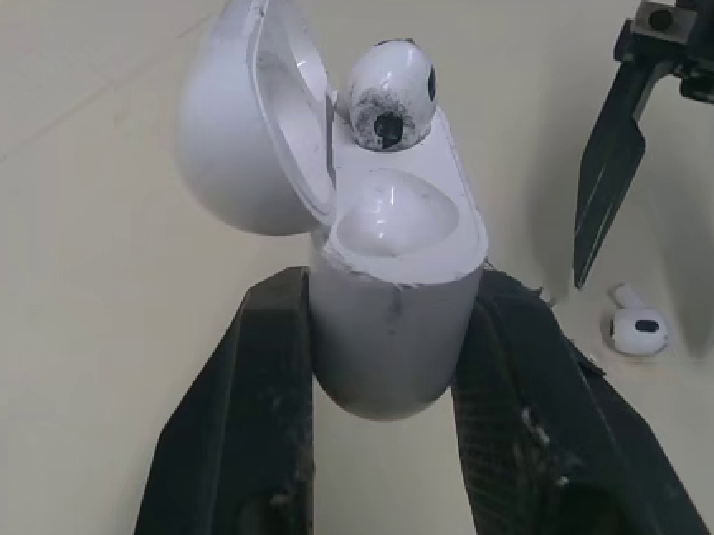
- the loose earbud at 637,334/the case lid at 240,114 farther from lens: The loose earbud.
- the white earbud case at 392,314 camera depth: 7.1 centimeters.
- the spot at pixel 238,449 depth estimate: 6.1 centimeters.
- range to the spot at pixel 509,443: 6.7 centimeters.
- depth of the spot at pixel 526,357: 6.9 centimeters.
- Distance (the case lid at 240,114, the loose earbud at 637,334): 17.8 centimeters.
